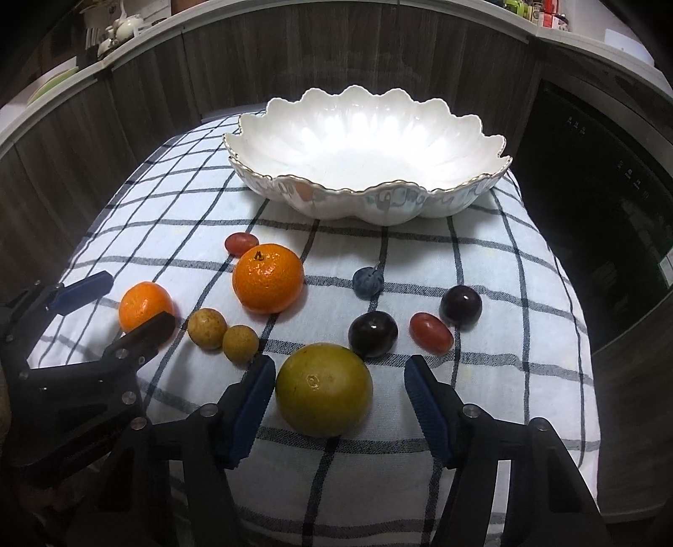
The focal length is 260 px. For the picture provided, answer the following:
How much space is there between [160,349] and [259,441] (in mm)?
97

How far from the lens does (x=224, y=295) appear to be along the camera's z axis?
0.176 m

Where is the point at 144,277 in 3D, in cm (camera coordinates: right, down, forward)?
(-17.7, -1.1, 18.5)

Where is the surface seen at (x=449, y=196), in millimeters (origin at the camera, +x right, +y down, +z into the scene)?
(72, -61, 152)

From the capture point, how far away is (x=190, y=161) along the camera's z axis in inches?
11.75

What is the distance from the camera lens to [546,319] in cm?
15.4

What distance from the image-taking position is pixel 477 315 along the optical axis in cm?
14.9

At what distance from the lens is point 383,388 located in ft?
0.453

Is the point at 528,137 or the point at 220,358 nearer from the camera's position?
the point at 220,358

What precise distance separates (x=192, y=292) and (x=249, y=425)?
138mm

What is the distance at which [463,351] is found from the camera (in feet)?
0.483

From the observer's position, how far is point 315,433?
4.10 inches

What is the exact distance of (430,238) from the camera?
205mm

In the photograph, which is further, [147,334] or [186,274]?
[186,274]

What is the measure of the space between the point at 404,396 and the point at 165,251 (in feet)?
0.763

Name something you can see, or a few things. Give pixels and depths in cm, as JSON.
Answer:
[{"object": "yellow-green citrus", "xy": [324, 389], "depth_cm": 10.1}, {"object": "scalloped white bowl", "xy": [379, 201], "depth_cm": 14.9}, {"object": "red grape tomato", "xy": [430, 332], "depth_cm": 14.6}, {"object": "dark plum", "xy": [372, 333], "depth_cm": 13.7}]

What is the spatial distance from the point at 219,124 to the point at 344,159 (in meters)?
0.299

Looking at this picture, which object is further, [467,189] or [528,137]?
[528,137]
